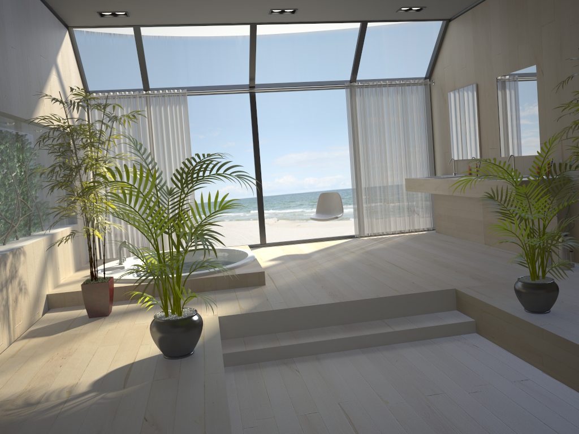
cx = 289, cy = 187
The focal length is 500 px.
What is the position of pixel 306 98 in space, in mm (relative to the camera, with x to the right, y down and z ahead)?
(583, -2988, 16916)

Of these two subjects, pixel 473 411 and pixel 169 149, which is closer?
pixel 473 411

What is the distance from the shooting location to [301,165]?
55.8ft

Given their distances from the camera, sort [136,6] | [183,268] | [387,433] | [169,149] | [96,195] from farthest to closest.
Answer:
[169,149] > [183,268] > [136,6] > [96,195] > [387,433]

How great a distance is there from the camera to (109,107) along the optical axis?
6.20 meters

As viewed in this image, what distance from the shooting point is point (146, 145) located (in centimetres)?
623

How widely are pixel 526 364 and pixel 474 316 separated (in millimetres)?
623

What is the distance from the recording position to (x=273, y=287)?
4352 millimetres

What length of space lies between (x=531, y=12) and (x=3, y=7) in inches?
180

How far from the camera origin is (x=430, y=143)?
6895mm

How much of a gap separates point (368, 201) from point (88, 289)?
4.05 meters

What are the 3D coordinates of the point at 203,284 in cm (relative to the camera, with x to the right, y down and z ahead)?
(-75, 85, 436)

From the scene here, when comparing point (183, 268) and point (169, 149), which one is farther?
point (169, 149)

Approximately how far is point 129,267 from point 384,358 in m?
2.92

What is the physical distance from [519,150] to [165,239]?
422cm

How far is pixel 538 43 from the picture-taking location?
474cm

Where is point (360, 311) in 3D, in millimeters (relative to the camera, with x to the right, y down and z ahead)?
(533, 933, 3761)

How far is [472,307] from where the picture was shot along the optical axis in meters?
3.66

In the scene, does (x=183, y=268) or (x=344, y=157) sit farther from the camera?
(x=344, y=157)

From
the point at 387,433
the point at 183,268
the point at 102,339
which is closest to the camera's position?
the point at 387,433

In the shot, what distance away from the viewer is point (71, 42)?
566 centimetres

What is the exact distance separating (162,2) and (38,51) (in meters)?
1.28

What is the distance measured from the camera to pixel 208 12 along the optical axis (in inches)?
212
